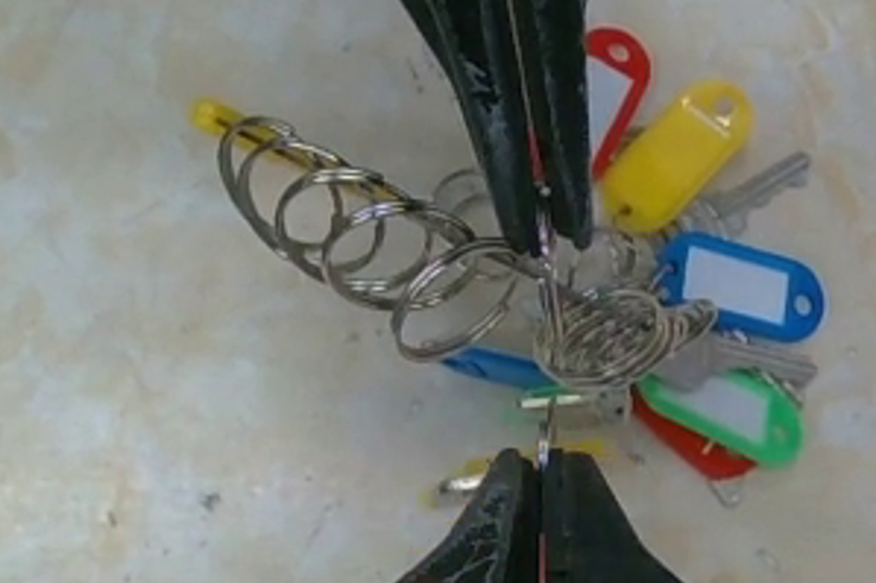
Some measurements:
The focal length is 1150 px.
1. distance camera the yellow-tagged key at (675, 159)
I'd say 29.0 cm.
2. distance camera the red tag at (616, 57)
I'd say 30.9 cm.
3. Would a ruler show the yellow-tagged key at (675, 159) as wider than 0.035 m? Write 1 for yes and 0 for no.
0
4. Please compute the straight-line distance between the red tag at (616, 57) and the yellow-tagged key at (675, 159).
That's roughly 3.9 cm.
